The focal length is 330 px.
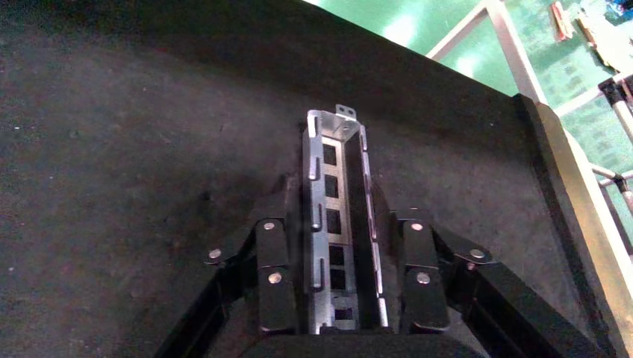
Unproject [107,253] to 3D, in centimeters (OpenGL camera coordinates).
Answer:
(-7.6, -2.5, -11.6)

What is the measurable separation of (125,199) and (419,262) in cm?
11.0

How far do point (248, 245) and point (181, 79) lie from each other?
8.9cm

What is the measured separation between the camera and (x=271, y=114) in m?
0.169

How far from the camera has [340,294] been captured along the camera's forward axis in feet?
0.490

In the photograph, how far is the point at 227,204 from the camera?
0.470ft

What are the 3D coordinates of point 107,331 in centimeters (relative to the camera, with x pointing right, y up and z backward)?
(-7.2, -5.1, -11.0)

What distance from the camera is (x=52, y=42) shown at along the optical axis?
129 mm

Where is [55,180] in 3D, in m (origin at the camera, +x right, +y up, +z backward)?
(-0.094, 0.001, -0.116)

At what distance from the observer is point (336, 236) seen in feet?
0.533

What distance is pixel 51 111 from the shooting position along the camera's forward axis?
0.122 metres

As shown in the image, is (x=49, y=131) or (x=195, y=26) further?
(x=195, y=26)

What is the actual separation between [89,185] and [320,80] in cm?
12.9

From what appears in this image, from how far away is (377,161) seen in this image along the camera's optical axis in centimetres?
19.6

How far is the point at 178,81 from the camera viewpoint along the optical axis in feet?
0.492

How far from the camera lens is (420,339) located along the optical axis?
7.0 centimetres

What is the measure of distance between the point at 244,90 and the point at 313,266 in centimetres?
9.4

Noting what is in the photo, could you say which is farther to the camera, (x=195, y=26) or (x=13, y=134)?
(x=195, y=26)

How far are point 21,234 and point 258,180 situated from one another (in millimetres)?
87

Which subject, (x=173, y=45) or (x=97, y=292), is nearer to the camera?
(x=97, y=292)

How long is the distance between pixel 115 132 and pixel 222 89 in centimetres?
5.3
